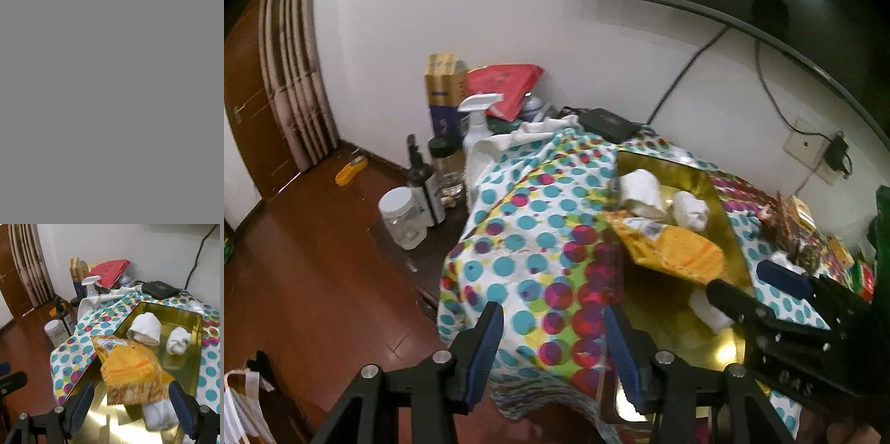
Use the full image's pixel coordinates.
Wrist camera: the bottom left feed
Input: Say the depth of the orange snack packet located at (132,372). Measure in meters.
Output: Approximately 0.15m.
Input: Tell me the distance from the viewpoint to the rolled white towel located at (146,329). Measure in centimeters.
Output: About 24cm.
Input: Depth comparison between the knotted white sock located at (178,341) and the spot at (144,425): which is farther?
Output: The knotted white sock located at (178,341) sits farther back.
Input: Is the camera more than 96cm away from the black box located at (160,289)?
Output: no
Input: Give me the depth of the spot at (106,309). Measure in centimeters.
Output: I'd say 41cm.
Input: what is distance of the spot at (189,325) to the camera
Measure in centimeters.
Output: Roughly 26cm.
